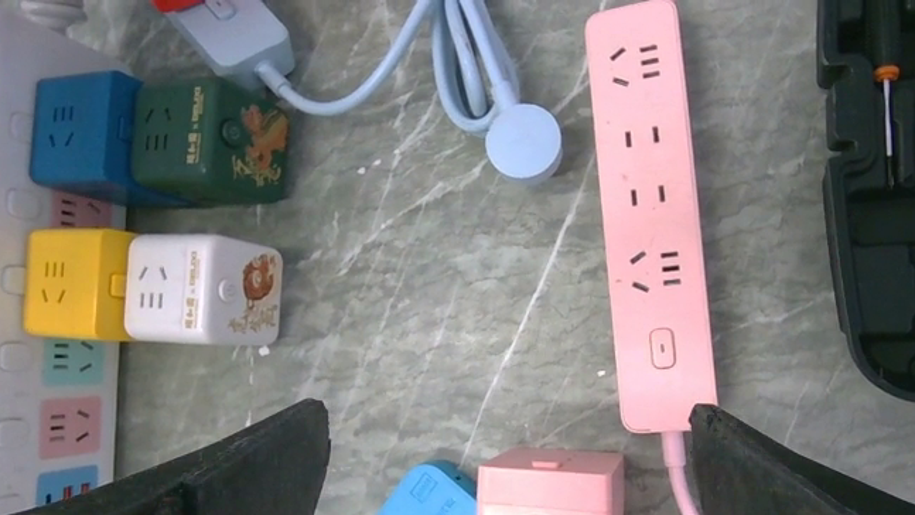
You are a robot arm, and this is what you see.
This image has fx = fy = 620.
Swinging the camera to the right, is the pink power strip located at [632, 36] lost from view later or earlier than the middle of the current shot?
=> Later.
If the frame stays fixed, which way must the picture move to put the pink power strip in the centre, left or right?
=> Left.
